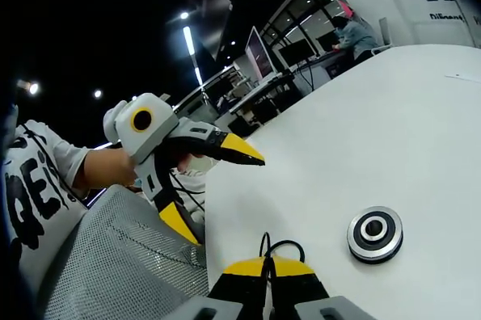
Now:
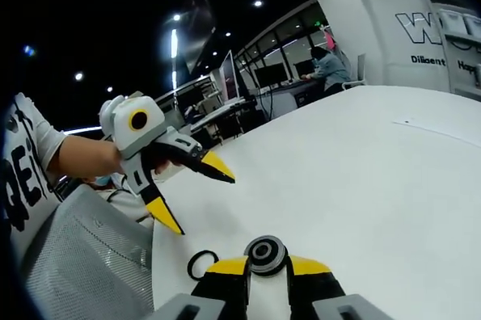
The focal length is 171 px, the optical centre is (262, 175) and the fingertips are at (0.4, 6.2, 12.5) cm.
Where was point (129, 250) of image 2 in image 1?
[177, 250]
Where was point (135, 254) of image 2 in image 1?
[184, 253]
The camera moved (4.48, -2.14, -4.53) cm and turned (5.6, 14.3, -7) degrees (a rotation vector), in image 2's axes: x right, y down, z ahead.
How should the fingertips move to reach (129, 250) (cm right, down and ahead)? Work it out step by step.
Match in image 1: (177, 250)
Lens distortion: too large to triangulate
Depth ≈ 21.0 cm
Right of the camera ≈ -23.4 cm
Down from the camera ≈ 13.1 cm
From the fingertips = (right, down, depth) - fingertips = (-23.4, 13.1, 21.0) - (0.4, 6.2, 12.5) = (-23.8, 6.9, 8.5) cm
Between the fingers? no
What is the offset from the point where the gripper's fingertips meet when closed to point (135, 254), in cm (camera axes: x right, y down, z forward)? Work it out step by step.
Match in image 1: (184, 253)
Lens distortion: too large to triangulate
Depth ≈ 21.4 cm
Right of the camera ≈ -22.4 cm
Down from the camera ≈ 13.8 cm
From the fingertips = (right, down, depth) - fingertips = (-22.4, 13.8, 21.4) - (0.4, 6.2, 12.5) = (-22.8, 7.6, 8.9) cm
Between the fingers? no
